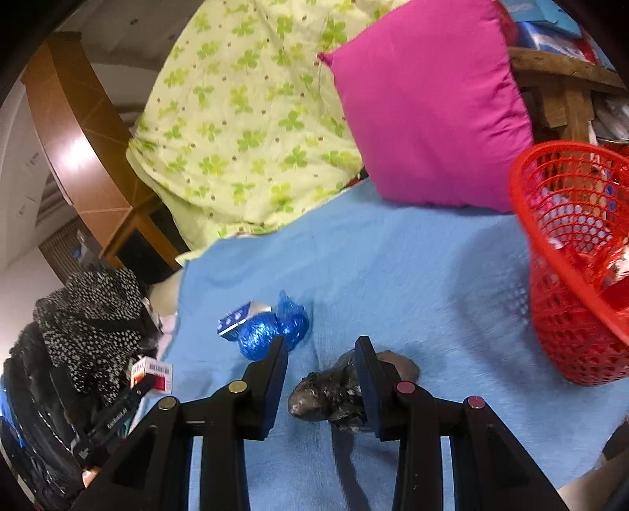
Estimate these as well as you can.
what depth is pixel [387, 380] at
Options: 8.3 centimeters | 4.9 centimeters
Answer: 8.3 centimeters
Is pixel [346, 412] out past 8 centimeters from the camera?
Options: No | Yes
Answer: Yes
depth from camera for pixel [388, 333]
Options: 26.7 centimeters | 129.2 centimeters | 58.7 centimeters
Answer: 26.7 centimeters
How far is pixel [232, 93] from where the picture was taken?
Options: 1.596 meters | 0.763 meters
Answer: 0.763 meters
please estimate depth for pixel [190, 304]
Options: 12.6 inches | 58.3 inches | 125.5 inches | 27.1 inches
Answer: 27.1 inches
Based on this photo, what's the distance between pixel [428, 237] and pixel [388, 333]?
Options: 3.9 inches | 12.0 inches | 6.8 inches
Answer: 6.8 inches
